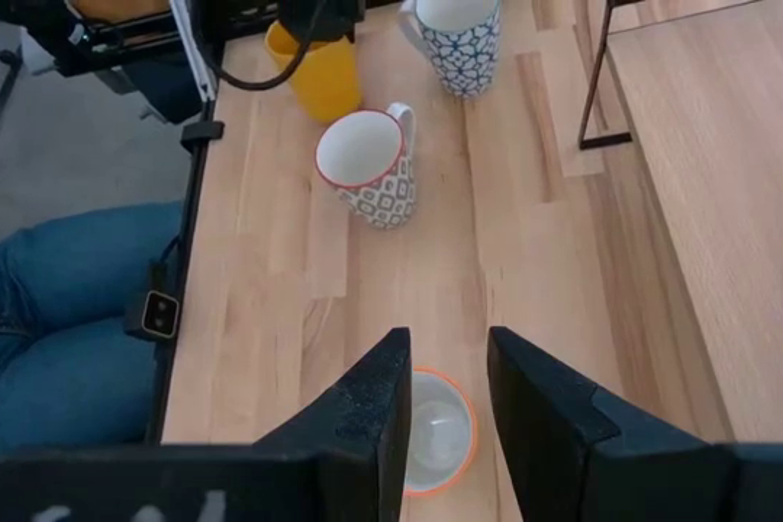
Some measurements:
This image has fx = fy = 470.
From where the fingers are now, what move reaches the blue-patterned mug @ (457, 38)? Give all three directions. Round it. Use a full sentence. Answer: To land the fingertips on the blue-patterned mug @ (457, 38), translate the gripper 1 in right, 4 in up and 16 in forward.
